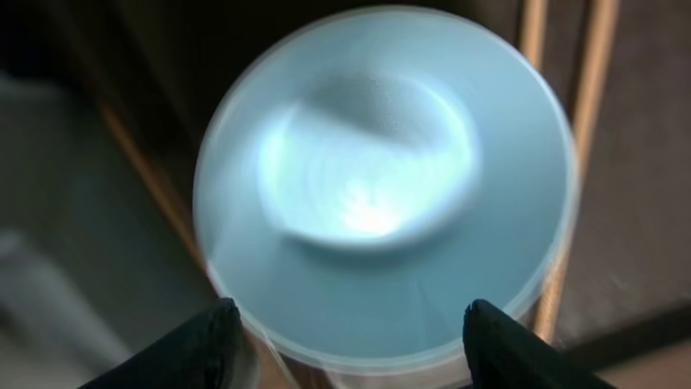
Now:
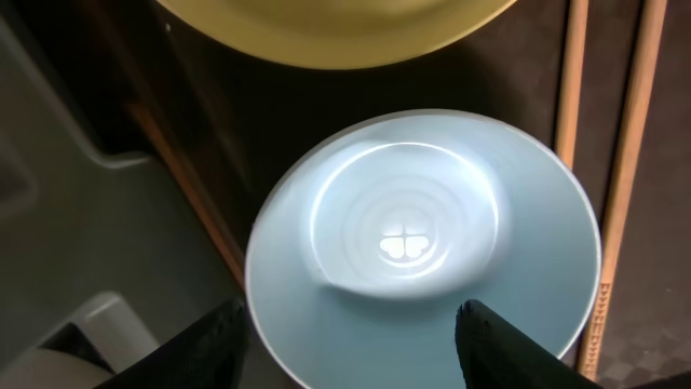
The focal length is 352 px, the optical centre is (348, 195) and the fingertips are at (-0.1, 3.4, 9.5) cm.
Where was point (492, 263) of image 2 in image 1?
[464, 202]
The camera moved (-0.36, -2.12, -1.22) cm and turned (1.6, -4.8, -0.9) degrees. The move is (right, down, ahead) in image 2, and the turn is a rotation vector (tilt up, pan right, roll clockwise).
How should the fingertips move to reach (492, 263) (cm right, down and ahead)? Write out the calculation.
In image 1: (464, 202)
Lens distortion: small
Corrected for the turn = (464, 202) rotated by (-1.6, 4.8, 0.9) degrees = (498, 214)
Shift in y = 214 - 263 = -49 px
Pixels from centre = 214 - 195 = 19 px
Depth = (focal length * move down - pixels from centre * move ahead) / shift = (352 * (-2.12) - 19 * (-1.22)) / (-49) = (-746.24 - (-23.18)) / (-49) = -723.06 / (-49) = 14.8 cm
Right of the camera = (x - centre x) * depth / focal length = (492 - 348) * 14.8 / 352 = 6.1 cm
Down from the camera = (y - centre y) * depth / focal length = (263 - 195) * 14.8 / 352 = 2.9 cm
From the fingertips = (right, down, depth) - fingertips = (6.1, 2.9, 14.8) - (-0.1, 3.4, 9.5) = (6.2, -0.5, 5.3) cm
Between the fingers? no
